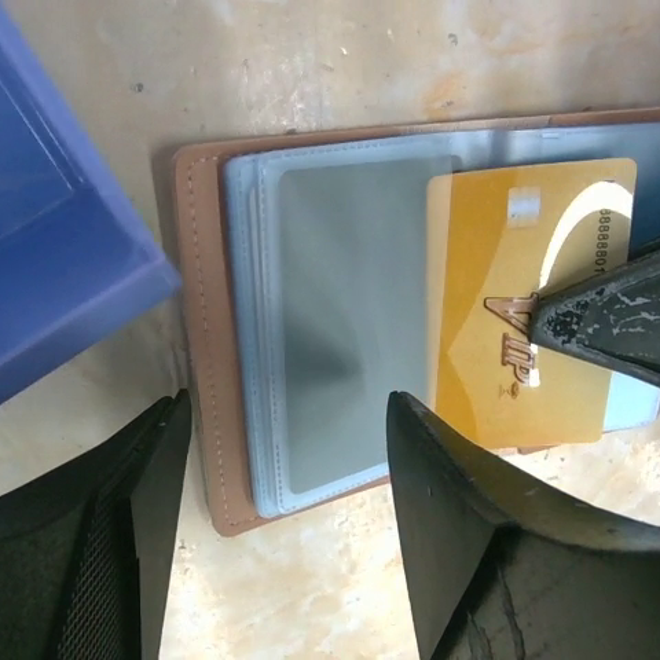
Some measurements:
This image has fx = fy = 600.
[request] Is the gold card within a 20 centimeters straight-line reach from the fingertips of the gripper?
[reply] Yes
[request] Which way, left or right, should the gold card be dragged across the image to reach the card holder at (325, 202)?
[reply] Left
